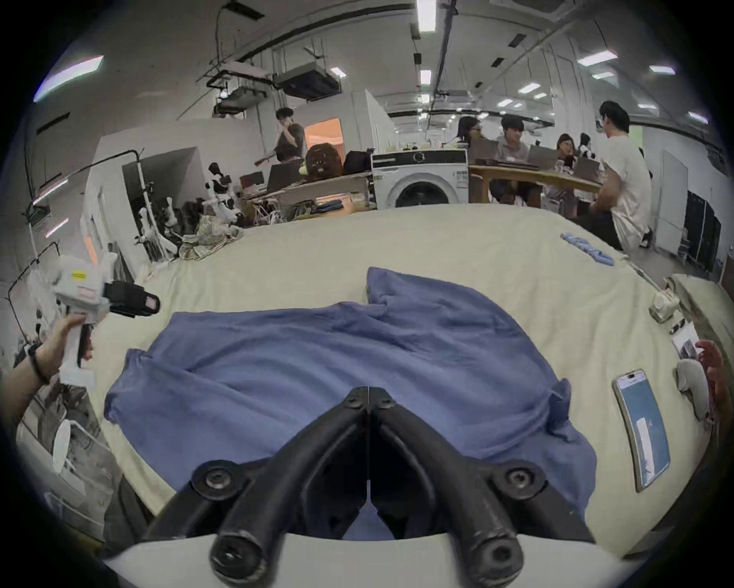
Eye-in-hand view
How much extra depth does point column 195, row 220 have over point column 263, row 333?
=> That's about 125.3 inches.
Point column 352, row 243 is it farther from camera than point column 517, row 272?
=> Yes.
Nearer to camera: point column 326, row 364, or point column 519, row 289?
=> Point column 326, row 364, it seems.
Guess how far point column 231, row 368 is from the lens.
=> Close to 9.6 inches.
